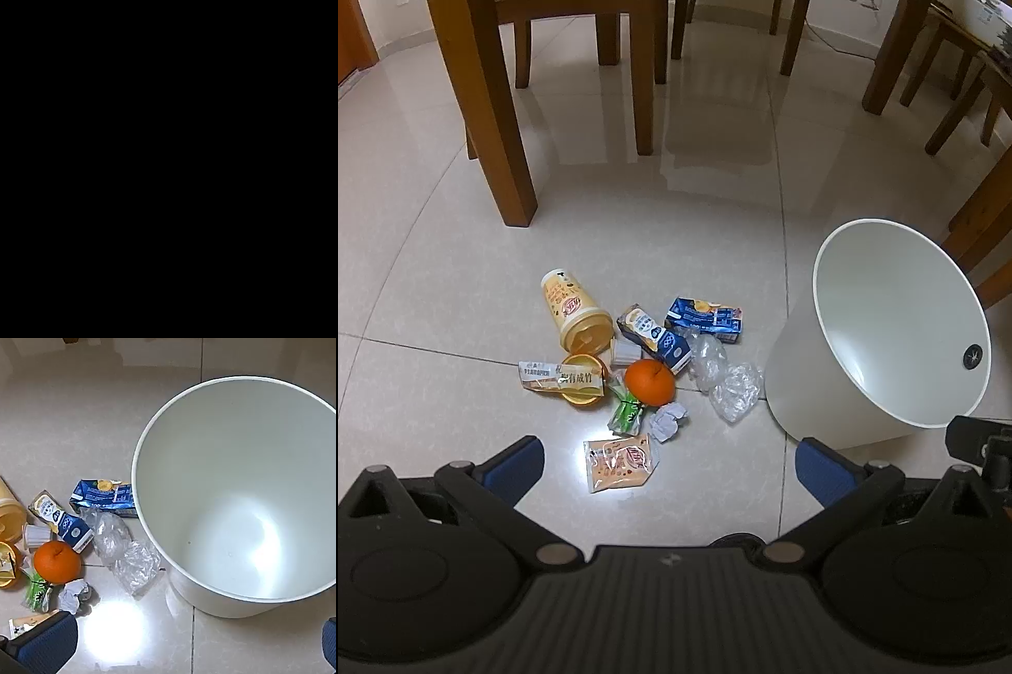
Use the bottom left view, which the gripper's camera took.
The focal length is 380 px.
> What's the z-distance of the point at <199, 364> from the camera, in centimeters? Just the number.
71.7
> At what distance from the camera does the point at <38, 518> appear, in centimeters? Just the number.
59.1
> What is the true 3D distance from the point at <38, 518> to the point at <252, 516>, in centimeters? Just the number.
33.8
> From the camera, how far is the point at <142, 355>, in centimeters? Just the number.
73.5
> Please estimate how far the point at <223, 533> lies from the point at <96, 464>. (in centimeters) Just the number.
26.4
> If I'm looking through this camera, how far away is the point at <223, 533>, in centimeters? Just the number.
49.2
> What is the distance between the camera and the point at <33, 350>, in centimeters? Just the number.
76.9
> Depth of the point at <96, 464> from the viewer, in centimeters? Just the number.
63.3
